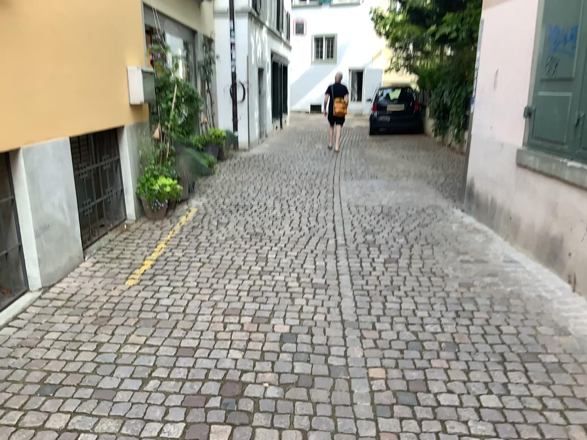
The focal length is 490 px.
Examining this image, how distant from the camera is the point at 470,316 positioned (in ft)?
10.1

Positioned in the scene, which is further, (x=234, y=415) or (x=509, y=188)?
(x=509, y=188)

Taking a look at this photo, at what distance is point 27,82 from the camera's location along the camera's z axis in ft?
10.2

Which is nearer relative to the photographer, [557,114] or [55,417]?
[55,417]

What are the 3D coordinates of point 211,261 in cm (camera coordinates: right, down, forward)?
(-64, 34, 403)

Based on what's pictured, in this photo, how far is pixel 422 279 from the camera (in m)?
3.69

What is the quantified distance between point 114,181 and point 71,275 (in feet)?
4.47

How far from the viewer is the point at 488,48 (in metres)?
4.91

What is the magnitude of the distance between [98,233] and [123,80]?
61.1 inches

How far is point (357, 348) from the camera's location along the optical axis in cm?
274

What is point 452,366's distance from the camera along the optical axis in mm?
2553

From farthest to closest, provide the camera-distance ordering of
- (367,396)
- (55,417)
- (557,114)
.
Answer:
(557,114), (367,396), (55,417)

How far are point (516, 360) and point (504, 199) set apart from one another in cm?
239

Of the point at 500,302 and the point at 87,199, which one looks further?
the point at 87,199

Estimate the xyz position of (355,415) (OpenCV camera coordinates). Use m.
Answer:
(0.30, 0.87, 2.19)

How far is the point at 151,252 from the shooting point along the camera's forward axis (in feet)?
13.8

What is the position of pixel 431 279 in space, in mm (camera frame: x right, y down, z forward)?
(1077, 449, 3689)

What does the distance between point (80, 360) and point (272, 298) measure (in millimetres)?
1286

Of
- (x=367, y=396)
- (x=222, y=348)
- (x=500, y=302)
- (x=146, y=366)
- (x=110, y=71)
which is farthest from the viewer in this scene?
(x=110, y=71)

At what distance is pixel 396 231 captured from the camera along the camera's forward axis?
4.89 metres

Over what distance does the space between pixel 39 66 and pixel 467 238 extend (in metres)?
3.84

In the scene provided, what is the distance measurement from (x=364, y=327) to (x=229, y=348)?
84 centimetres

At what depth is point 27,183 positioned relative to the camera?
10.3 feet
